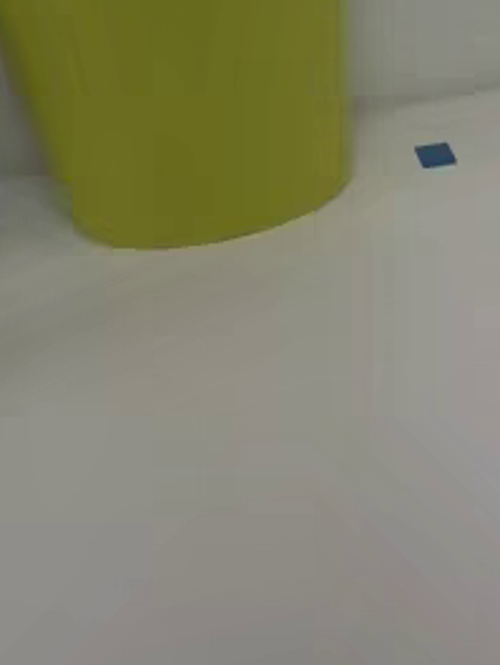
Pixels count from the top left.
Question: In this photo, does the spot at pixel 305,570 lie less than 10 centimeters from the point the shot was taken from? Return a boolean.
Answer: False

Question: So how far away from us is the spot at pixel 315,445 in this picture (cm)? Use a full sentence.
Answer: Relative to the camera, the spot at pixel 315,445 sits at a depth of 32.3 centimeters.

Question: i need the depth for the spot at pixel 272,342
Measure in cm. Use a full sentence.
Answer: The distance between the lens and the spot at pixel 272,342 is 39.3 centimeters.

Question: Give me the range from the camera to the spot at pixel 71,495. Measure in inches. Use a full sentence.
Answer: Measured from the camera, the spot at pixel 71,495 is 12.7 inches away.

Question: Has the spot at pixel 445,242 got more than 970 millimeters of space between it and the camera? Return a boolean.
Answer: False

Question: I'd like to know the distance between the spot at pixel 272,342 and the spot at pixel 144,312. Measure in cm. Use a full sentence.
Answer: The real-world distance between the spot at pixel 272,342 and the spot at pixel 144,312 is approximately 7.2 centimeters.

